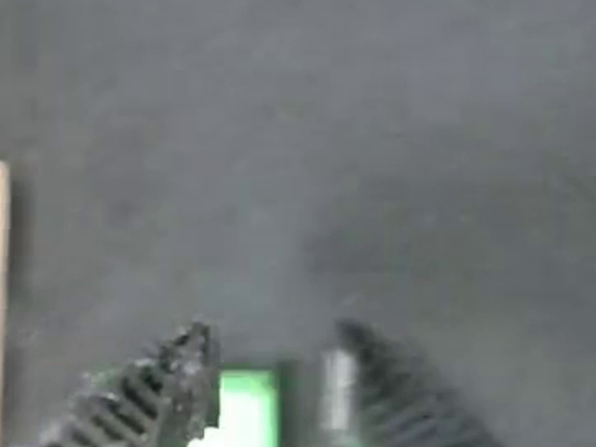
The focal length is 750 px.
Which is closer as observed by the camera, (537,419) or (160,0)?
(160,0)

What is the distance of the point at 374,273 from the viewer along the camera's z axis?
5.72 inches

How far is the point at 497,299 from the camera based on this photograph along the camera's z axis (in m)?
0.147

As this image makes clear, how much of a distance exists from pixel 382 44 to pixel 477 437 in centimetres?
7.1

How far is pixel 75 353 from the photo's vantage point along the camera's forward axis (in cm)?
14.7

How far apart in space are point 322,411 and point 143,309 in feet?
0.136

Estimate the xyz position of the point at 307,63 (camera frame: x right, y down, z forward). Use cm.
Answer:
(0.2, -2.8, 13.6)

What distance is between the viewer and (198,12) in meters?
0.133

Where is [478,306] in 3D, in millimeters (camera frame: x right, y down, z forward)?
(35, 16, 148)

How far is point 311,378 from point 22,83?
0.256 feet

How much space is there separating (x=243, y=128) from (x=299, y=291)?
1.30 inches

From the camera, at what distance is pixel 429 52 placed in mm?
136

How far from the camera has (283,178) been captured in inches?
5.53

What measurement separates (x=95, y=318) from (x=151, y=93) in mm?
45

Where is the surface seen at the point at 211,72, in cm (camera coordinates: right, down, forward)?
(-1.6, -2.7, 13.6)

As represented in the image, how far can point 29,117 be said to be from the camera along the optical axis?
13.6 cm

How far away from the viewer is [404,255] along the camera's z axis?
0.145 m

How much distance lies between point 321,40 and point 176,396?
6.7 centimetres

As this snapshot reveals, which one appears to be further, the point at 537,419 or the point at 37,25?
the point at 537,419

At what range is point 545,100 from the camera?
0.139 meters
